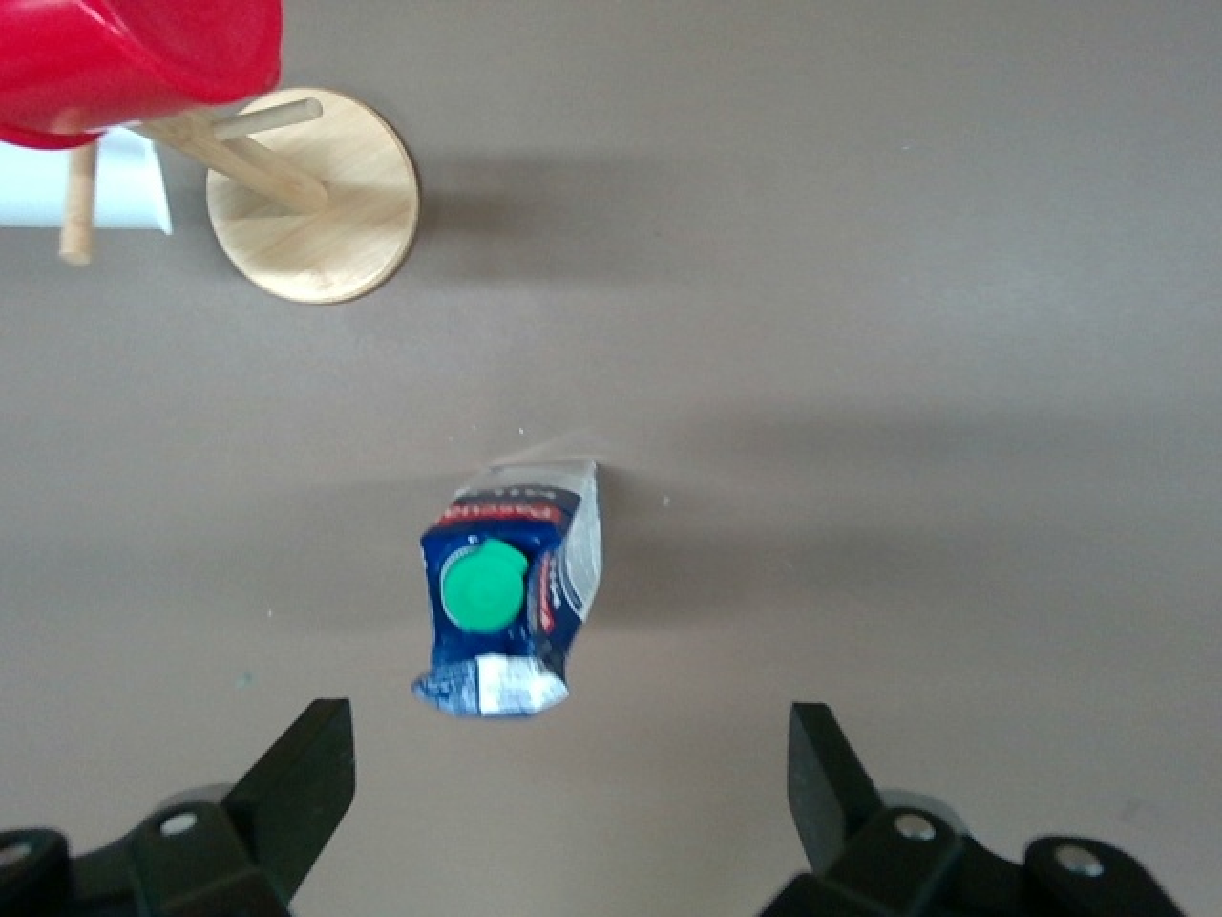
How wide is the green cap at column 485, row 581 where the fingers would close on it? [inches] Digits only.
1.2
